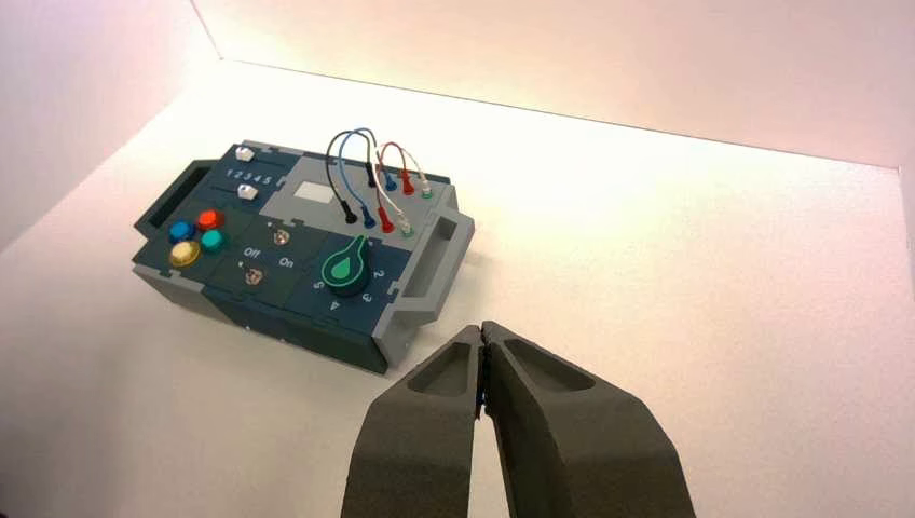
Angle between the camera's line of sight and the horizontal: 54°
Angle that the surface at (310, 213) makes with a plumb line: 89°
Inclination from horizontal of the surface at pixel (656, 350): 0°
